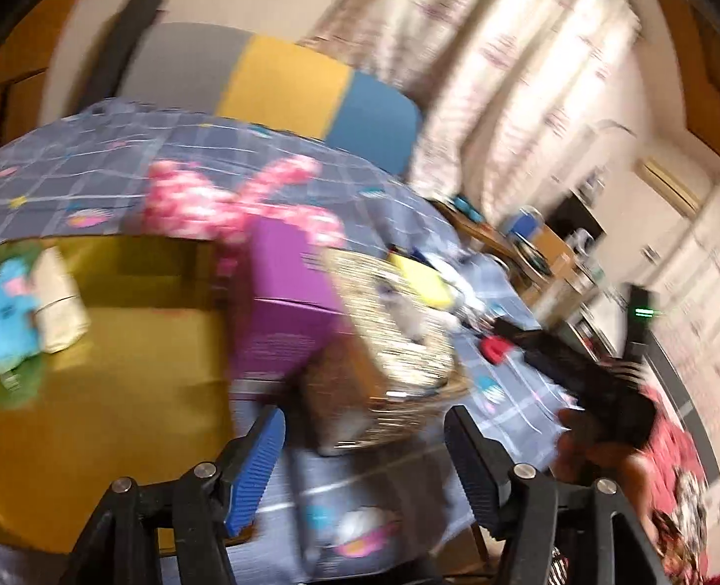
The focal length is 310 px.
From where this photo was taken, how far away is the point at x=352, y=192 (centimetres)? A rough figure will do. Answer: Approximately 78 centimetres.
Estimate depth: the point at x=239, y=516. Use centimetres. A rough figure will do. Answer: It's 6 centimetres away.
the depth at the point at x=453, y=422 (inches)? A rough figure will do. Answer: Looks like 4 inches.
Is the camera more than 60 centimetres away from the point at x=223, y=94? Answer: Yes.
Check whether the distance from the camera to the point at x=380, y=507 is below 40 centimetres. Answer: Yes.
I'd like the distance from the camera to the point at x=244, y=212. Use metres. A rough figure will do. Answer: Its depth is about 0.30 metres.
